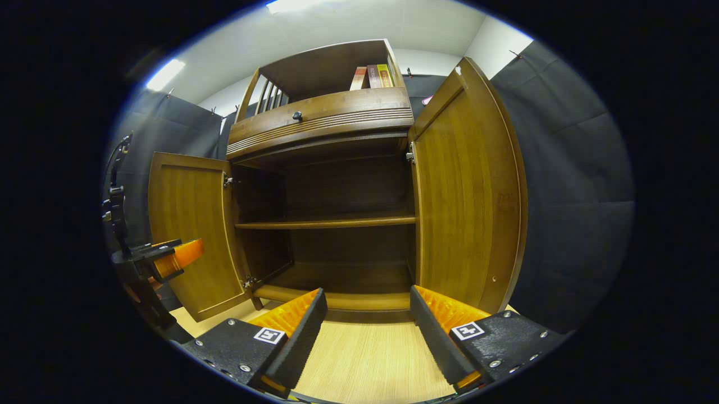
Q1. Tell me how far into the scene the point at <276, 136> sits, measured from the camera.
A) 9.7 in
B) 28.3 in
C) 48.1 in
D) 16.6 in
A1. D)

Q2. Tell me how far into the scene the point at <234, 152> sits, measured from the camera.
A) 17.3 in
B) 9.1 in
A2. A)

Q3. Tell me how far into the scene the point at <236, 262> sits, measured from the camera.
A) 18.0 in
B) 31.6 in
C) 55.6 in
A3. A)

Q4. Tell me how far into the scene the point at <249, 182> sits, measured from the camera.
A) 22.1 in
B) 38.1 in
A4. A)

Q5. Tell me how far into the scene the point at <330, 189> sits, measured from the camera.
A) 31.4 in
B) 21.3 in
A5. A)

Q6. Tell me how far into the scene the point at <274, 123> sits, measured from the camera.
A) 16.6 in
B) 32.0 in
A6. A)

